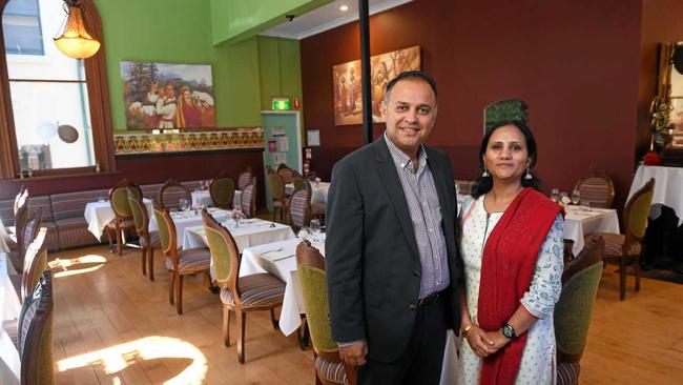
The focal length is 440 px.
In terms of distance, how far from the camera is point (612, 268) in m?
4.98

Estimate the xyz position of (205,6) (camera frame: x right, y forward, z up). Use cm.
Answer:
(-253, 823, 345)

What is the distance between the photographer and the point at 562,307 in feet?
6.21

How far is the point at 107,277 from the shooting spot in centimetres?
532

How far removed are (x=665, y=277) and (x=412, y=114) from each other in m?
4.62

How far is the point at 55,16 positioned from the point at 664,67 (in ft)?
28.2

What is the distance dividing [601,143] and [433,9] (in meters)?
3.22

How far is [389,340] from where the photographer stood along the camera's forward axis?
1544mm

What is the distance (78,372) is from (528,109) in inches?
224

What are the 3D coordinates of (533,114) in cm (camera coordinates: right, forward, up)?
(255, 588, 104)

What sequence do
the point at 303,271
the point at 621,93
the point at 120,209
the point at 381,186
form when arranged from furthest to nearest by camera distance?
the point at 120,209 > the point at 621,93 > the point at 303,271 > the point at 381,186

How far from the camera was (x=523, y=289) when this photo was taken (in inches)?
61.9

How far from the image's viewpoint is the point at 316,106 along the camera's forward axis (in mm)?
9461

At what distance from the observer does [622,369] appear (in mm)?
2893

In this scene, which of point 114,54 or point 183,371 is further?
point 114,54

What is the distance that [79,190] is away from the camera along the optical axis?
717 centimetres

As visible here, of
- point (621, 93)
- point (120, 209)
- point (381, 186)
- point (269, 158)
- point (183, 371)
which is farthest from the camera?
point (269, 158)

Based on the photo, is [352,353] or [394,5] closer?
[352,353]

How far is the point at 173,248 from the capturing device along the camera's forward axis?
4020 mm

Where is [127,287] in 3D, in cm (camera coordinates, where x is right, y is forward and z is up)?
(-237, 490, -105)

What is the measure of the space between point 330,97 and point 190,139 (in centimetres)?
288

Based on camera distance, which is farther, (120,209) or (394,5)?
(394,5)

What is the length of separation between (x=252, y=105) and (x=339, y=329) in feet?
26.1
